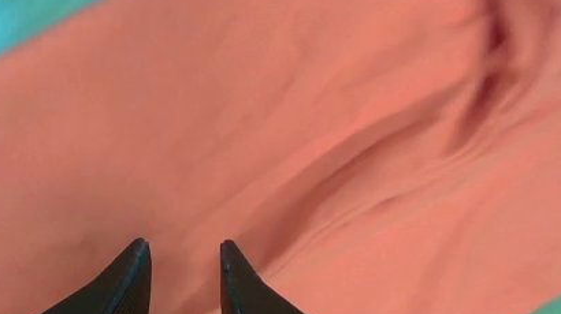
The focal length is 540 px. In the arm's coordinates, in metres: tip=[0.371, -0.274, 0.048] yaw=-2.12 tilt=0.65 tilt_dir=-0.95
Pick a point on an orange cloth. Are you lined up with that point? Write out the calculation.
Orange cloth: pixel (375, 88)
Where the gripper would land, going straight down: (157, 214)
Offset right in the image ≈ 0.079 m
Offset up in the image ≈ 0.040 m
Image right, in the arm's axes = (cos(yaw), sin(yaw)) = (cos(-2.12), sin(-2.12)) = (-0.522, -0.853)
Image up, in the arm's axes = (-sin(yaw), cos(yaw)) = (0.853, -0.522)
Move = offset right · image right + offset up · image up = 0.079 · (-0.522, -0.853) + 0.040 · (0.853, -0.522) = (-0.007, -0.088) m
Goal = tip + move = (0.371, -0.274) + (-0.007, -0.088) = (0.364, -0.362) m
Length of the move = √((-0.007)² + (-0.088)²) = 0.088 m
Lined up (within 0.02 m)? 0.088 ≥ 0.02, so no
